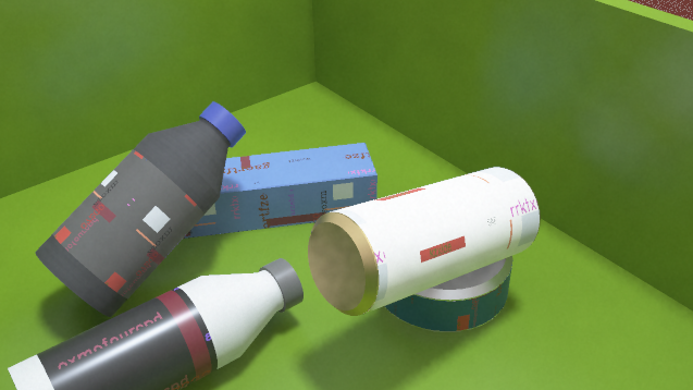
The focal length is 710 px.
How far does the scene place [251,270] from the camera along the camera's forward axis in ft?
1.594

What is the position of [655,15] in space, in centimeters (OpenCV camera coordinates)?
(16.9, -9.8, 40.0)

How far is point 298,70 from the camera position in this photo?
2.255 ft

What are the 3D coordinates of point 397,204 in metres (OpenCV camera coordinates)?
(0.026, 0.005, 0.366)

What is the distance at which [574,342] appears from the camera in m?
0.432

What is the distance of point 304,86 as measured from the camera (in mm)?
699

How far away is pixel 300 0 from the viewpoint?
650 mm

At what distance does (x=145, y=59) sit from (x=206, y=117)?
0.524ft

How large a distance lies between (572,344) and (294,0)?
386 mm

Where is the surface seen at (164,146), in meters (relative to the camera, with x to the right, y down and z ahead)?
(-0.111, -0.030, 0.431)

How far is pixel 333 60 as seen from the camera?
668 mm

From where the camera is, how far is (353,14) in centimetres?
61.5

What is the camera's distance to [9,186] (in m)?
0.558

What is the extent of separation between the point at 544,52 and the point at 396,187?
15.5 cm

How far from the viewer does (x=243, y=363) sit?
0.421 meters

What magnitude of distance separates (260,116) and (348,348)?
290mm
